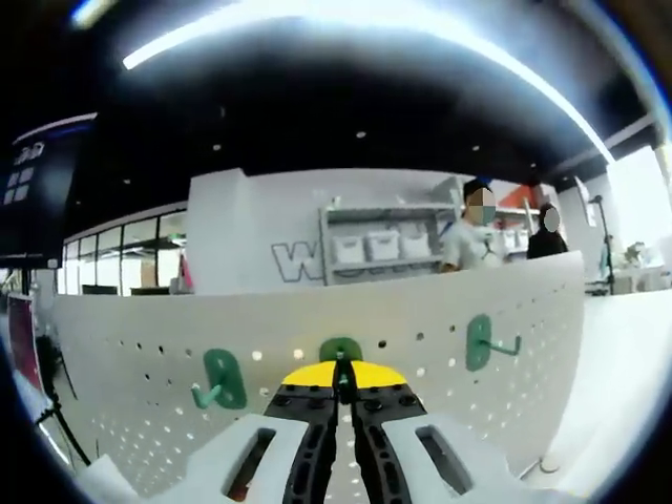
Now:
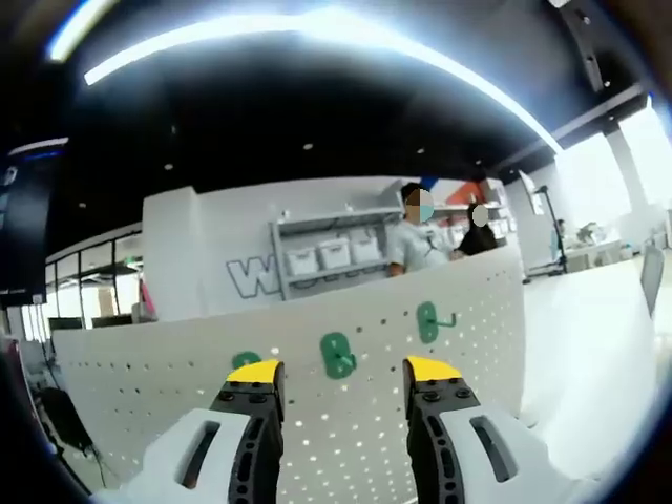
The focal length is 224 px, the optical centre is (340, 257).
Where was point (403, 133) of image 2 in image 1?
[458, 128]
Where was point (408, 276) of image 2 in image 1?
[464, 272]
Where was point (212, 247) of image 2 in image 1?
[258, 229]
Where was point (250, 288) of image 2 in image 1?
[293, 272]
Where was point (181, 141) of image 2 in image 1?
[229, 123]
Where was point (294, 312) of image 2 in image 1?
[294, 303]
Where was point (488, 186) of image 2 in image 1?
[542, 192]
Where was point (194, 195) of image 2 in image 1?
[243, 177]
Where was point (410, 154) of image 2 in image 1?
[463, 152]
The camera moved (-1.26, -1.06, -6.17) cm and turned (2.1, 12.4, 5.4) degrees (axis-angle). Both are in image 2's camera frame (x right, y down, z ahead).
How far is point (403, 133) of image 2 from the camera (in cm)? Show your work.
Match in image 1: (458, 128)
Lens distortion: too large to triangulate
Depth by eye ≈ 250.5 cm
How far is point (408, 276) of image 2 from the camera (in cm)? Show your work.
Match in image 1: (464, 272)
Lens distortion: too large to triangulate
Depth by eye ≈ 22.0 cm
